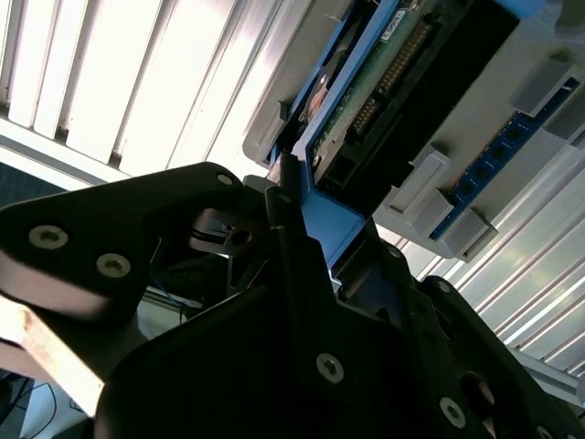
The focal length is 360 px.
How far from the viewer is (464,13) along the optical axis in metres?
0.089

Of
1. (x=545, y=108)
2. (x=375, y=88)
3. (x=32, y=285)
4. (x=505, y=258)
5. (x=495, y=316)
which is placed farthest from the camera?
(x=495, y=316)

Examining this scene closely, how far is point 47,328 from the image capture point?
62mm

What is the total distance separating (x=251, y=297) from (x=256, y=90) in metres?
0.199

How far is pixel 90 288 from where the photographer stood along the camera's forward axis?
0.202ft

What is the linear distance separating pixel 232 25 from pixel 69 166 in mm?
164

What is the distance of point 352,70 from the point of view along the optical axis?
0.125 meters

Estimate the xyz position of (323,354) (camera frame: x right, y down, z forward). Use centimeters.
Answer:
(0.6, 2.5, 6.5)

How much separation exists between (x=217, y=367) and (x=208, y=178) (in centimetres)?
5.8

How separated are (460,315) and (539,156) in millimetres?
227

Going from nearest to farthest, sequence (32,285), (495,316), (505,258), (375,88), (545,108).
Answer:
1. (32,285)
2. (375,88)
3. (545,108)
4. (505,258)
5. (495,316)

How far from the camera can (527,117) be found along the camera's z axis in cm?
23.8

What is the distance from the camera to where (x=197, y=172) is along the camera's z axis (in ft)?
0.345

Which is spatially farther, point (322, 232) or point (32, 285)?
point (322, 232)

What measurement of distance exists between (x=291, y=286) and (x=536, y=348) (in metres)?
0.428

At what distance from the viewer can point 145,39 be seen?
23.0 cm

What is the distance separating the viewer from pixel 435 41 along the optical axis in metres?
0.092

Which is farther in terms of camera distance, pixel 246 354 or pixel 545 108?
pixel 545 108

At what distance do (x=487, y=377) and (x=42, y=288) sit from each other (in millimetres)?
99

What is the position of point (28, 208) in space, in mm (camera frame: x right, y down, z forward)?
(-51, -2, 70)

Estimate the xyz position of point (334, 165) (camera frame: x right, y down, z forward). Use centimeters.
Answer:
(1.3, -1.6, 11.1)

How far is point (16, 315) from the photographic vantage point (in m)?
0.066
